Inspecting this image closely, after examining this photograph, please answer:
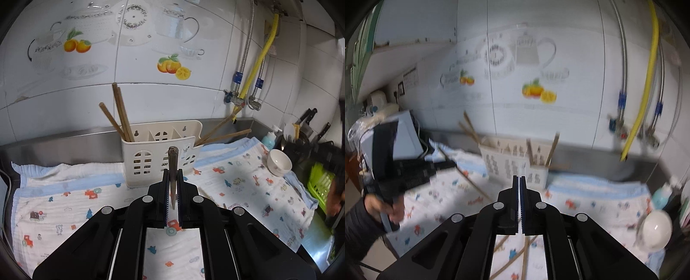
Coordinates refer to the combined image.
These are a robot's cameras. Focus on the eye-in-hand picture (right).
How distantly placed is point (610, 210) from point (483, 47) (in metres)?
0.620

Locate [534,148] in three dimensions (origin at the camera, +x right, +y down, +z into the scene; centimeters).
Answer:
(5.0, 0.7, 36.9)

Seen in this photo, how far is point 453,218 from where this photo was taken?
6.2cm

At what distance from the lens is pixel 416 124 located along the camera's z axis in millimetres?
539

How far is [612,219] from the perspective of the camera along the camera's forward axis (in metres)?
0.259

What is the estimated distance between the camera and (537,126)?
407mm

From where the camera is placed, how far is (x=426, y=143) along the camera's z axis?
624 millimetres

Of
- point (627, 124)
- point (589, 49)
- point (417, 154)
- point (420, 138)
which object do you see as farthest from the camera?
point (420, 138)

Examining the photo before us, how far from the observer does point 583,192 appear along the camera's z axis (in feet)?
1.196

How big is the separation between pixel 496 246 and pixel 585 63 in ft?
1.659

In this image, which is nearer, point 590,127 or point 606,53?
point 606,53

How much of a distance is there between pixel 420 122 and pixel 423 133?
73mm

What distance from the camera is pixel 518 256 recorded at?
0.733 ft

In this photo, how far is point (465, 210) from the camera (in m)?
0.334

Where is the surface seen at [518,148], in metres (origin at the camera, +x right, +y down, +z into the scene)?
(0.003, 0.006, 0.387)

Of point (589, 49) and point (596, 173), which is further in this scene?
point (596, 173)

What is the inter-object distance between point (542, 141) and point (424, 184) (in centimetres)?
35.6
